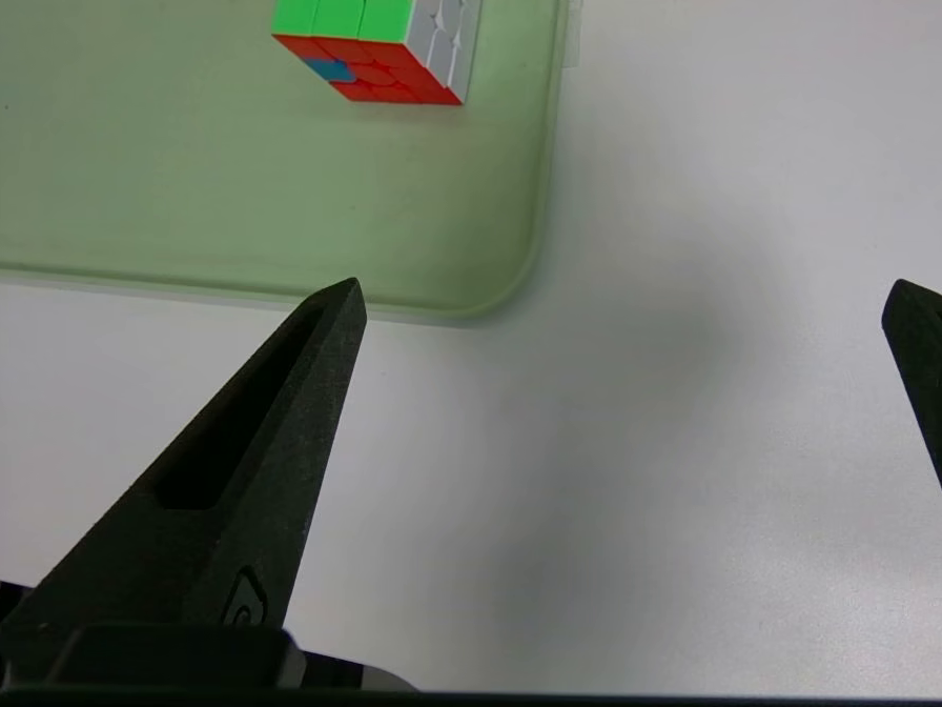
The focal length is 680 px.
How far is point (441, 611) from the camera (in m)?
0.268
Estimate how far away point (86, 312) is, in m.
0.321
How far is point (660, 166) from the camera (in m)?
0.269
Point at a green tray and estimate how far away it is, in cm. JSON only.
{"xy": [124, 147], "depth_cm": 32.5}
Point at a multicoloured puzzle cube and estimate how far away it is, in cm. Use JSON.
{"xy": [376, 5], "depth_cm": 23.8}
